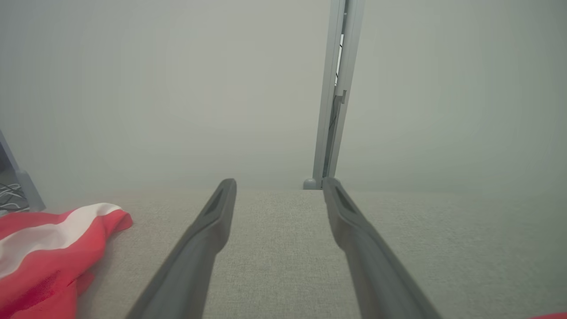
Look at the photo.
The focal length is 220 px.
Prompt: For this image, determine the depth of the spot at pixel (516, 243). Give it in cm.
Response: 26.7

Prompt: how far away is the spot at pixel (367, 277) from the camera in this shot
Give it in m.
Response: 0.063

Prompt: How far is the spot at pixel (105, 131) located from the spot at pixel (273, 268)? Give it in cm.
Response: 66.3

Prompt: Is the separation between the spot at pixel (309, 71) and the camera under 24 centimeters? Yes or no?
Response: No

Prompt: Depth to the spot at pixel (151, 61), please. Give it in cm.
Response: 52.2

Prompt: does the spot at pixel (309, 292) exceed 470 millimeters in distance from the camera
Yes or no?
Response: No

